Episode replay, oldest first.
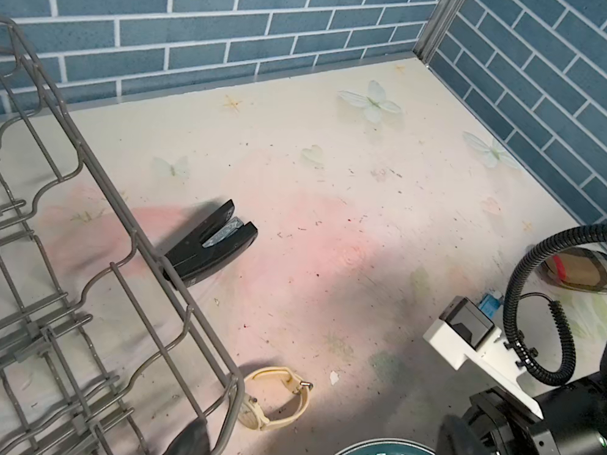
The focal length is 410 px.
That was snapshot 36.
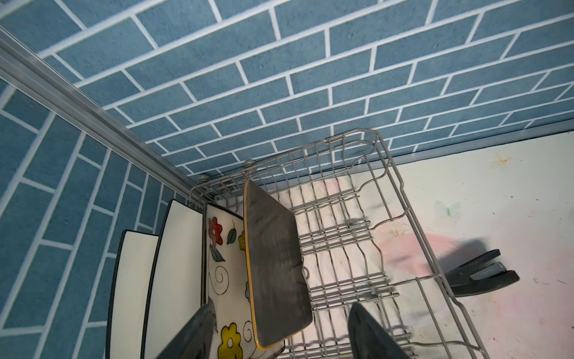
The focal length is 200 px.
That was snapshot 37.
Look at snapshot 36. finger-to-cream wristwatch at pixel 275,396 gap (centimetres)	31
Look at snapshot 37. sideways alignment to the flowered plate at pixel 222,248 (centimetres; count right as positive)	-9
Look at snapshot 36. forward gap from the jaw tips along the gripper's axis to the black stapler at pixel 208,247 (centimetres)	28
